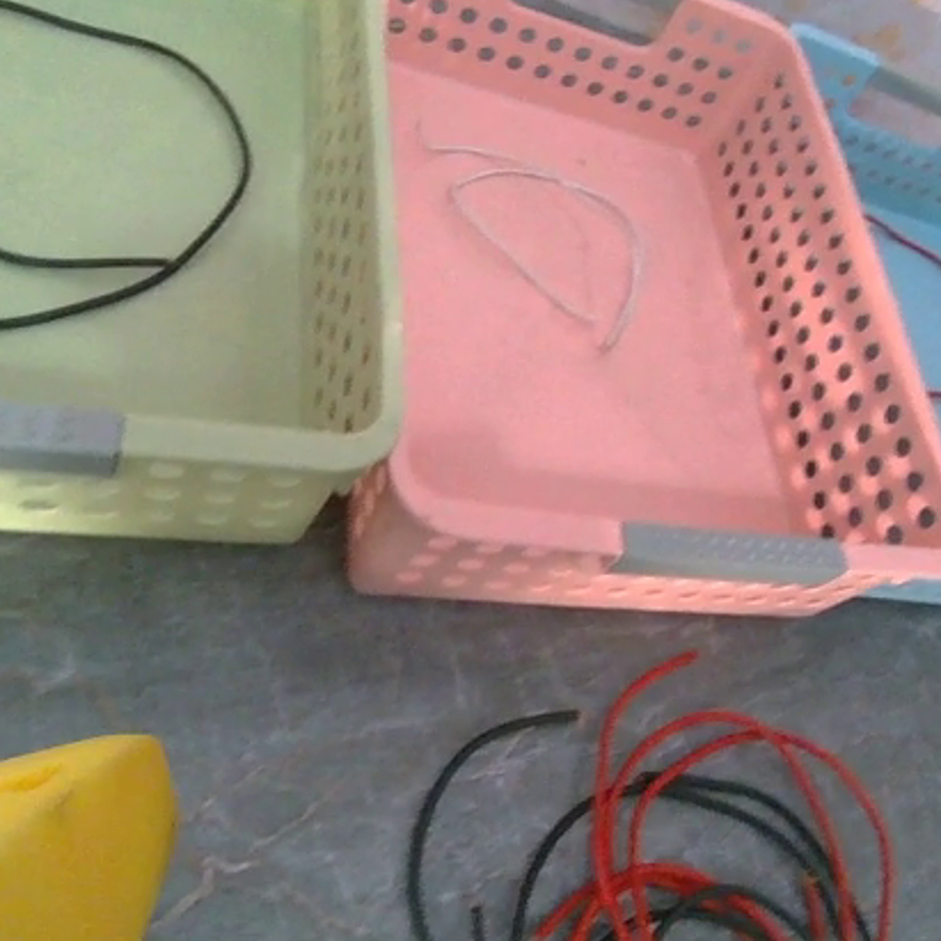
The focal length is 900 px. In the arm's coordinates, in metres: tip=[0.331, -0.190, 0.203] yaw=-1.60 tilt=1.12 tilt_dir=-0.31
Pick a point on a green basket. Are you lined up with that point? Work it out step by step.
Green basket: pixel (289, 383)
Where the gripper would land if it went straight down: (229, 936)
Gap right in the image ≈ -0.014 m, ignoring height (the point only appears right of the landing spot because of the viewpoint)
Gap up in the image ≈ 0.170 m
Image right, in the arm's axes = (cos(yaw), sin(yaw)) = (cos(-1.60), sin(-1.60)) = (-0.029, -1.000)
Image up, in the arm's axes = (-sin(yaw), cos(yaw)) = (1.000, -0.029)
Move = gap right × image right + gap up × image up = -0.014 × (-0.029, -1.000) + 0.170 × (1.000, -0.029) = (0.170, 0.009) m
New position = tip + move = (0.331, -0.190) + (0.170, 0.009) = (0.501, -0.181) m
Distance to move = √(0.170² + 0.009²) = 0.170 m
Lined up (within 0.02 m)? 0.170 ≥ 0.02, so no
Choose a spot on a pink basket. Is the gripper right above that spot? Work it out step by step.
Pink basket: pixel (742, 459)
Where the gripper would land if it went straight down: (229, 936)
Gap right in the image ≈ 0.179 m
Gap up in the image ≈ 0.192 m
Image right, in the arm's axes = (cos(yaw), sin(yaw)) = (cos(-1.60), sin(-1.60)) = (-0.029, -1.000)
Image up, in the arm's axes = (-sin(yaw), cos(yaw)) = (1.000, -0.029)
Move = gap right × image right + gap up × image up = 0.179 × (-0.029, -1.000) + 0.192 × (1.000, -0.029) = (0.187, -0.185) m
New position = tip + move = (0.331, -0.190) + (0.187, -0.185) = (0.518, -0.375) m
Distance to move = √(0.187² + (-0.185)²) = 0.263 m
Lined up (within 0.02 m)? 0.263 ≥ 0.02, so no
